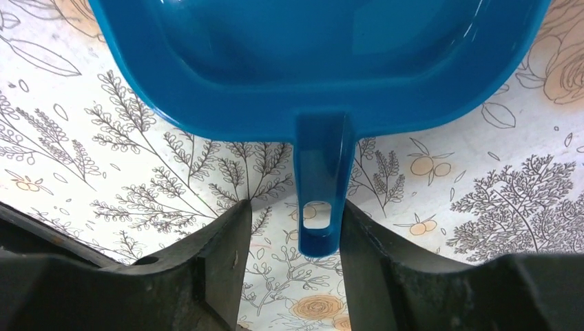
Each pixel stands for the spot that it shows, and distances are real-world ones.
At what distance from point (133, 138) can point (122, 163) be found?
1.6cm

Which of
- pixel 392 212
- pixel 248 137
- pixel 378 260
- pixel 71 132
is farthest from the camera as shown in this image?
pixel 392 212

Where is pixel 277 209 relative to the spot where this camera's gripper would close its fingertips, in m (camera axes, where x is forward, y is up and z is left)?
(0.004, -0.002, 0.008)

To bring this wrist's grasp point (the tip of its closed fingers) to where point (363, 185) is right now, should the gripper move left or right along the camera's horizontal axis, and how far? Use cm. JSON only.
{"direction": "right", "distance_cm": 3.4}

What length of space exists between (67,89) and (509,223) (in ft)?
0.736

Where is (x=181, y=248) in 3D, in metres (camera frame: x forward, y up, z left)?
(0.084, -0.023, 0.032)

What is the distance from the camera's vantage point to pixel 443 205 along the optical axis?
15.7 centimetres

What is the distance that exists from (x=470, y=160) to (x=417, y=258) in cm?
8.6

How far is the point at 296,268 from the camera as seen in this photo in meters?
0.189

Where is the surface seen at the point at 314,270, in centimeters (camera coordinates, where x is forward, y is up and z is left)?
(19.1, -6.5, -1.3)

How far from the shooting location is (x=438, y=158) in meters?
0.137

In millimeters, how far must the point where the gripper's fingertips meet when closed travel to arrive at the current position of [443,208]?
81

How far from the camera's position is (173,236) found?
164 mm

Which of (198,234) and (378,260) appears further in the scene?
(198,234)

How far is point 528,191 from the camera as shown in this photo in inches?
6.04

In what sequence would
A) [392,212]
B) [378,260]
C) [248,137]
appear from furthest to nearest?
1. [392,212]
2. [248,137]
3. [378,260]

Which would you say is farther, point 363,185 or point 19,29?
point 363,185

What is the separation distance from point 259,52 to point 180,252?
0.223ft

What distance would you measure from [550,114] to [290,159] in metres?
0.112

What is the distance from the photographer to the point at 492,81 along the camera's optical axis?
0.296ft

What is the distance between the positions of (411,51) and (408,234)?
0.108 metres

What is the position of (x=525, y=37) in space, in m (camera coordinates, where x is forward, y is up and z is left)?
(0.084, 0.037, -0.066)

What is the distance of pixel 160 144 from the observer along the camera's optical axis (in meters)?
0.125

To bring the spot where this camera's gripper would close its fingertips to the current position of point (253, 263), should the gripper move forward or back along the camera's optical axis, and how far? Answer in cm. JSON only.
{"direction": "forward", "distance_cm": 3.4}

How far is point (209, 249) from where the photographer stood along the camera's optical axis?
0.083m

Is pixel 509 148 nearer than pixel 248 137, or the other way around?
pixel 248 137

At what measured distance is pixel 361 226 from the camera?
0.100m
